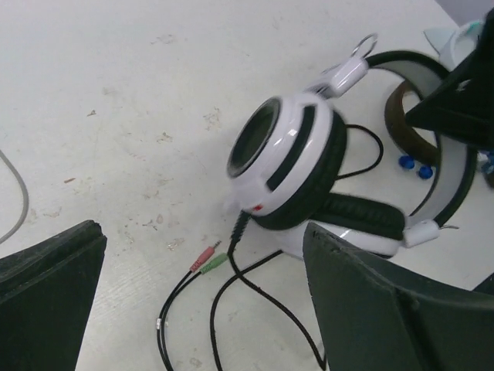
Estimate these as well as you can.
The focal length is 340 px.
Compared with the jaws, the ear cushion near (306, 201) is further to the right in the image.
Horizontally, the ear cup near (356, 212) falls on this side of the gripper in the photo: right
